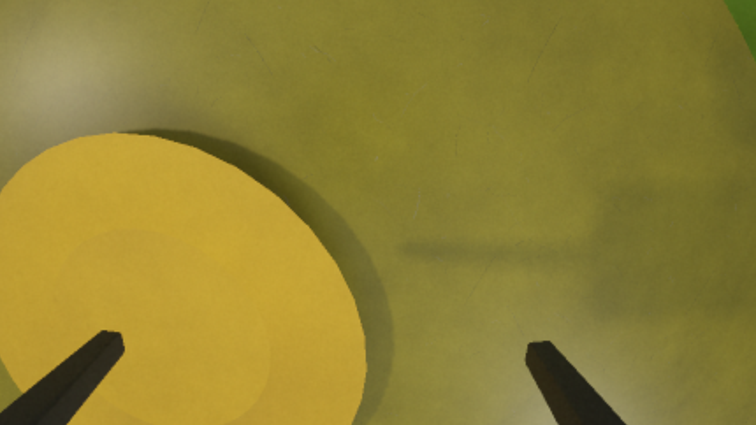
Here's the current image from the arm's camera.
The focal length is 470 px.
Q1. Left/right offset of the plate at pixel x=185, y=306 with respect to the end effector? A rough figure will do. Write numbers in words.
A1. Left: seven centimetres.

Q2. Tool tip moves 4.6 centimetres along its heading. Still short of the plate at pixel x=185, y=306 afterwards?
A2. Yes.

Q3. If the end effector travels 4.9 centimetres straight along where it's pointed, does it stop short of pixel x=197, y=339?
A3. Yes.

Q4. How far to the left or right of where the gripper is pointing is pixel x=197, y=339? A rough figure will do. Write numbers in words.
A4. Left: seven centimetres.

